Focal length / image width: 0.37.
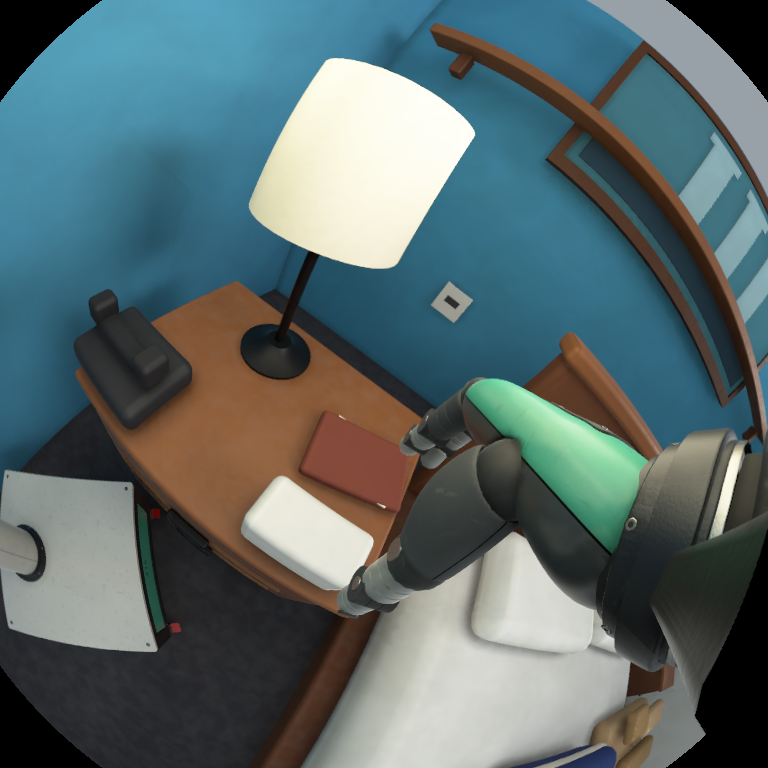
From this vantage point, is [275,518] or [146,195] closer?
[275,518]

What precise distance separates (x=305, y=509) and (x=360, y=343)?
5.002ft

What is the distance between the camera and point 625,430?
0.629m

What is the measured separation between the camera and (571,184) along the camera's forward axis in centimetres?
90.1

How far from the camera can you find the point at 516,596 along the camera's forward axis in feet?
1.943

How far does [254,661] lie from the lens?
0.569 m

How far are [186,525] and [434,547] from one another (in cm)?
69.9

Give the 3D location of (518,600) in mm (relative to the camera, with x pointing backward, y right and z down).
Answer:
(-585, 379, 610)

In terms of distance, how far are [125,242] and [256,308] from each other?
1.832ft

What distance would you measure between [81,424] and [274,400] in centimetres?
100.9

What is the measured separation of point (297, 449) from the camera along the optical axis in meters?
0.538

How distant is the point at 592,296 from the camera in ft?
3.761

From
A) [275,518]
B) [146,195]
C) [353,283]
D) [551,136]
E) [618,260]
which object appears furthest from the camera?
[353,283]

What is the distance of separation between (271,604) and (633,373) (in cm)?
209.2

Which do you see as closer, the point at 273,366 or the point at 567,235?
the point at 273,366

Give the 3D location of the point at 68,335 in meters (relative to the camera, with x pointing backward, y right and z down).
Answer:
(-0.523, -1.044, -0.161)

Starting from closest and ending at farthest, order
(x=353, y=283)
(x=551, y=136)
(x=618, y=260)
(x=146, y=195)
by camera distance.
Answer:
(x=146, y=195) → (x=551, y=136) → (x=618, y=260) → (x=353, y=283)

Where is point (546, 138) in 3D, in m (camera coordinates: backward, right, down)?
(-0.818, 0.744, -1.123)

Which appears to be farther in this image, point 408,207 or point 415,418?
point 415,418

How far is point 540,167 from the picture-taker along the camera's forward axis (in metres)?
0.917

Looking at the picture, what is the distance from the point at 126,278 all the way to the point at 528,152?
67.94 inches

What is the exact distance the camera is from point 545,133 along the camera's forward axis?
0.805 meters

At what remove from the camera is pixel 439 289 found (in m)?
1.454
